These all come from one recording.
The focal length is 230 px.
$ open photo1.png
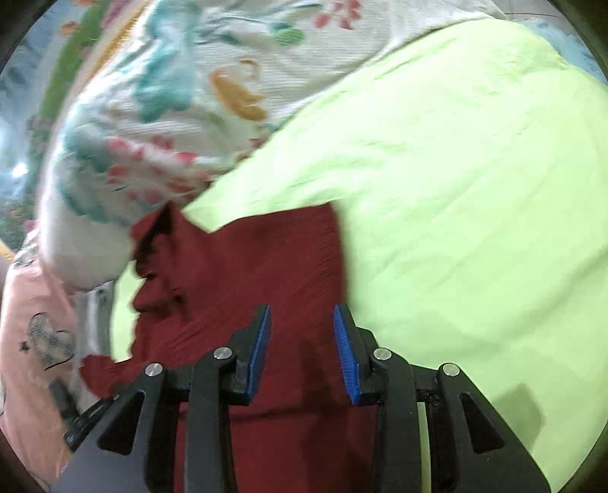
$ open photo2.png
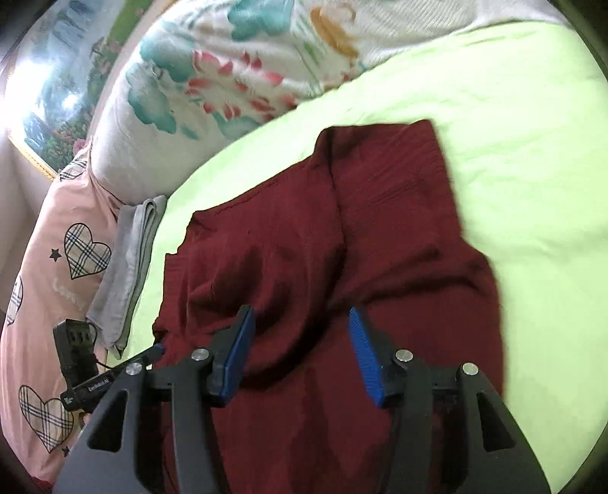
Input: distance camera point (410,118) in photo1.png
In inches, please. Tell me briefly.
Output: Roughly 8.1 inches from the viewpoint.
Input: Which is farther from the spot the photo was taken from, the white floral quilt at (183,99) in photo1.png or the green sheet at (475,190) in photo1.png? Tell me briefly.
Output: Looks like the white floral quilt.
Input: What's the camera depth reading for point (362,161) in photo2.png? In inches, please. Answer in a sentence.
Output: The camera is 9.3 inches from point (362,161) in photo2.png.
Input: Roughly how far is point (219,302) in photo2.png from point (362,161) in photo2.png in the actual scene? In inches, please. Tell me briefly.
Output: approx 8.2 inches
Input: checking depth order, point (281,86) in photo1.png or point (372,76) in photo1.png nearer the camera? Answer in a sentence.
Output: The nearer one is point (372,76) in photo1.png.
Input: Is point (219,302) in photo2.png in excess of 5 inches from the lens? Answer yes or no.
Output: yes
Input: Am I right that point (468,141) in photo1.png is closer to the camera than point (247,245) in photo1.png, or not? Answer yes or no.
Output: yes
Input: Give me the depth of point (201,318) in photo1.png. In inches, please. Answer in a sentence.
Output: That's 10.4 inches.
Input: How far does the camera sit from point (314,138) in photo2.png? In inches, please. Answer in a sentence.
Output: Its depth is about 12.3 inches.
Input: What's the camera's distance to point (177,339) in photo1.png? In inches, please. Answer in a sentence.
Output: The depth is 10.9 inches.
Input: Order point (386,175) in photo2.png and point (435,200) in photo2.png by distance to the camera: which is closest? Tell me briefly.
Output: Going with point (435,200) in photo2.png.
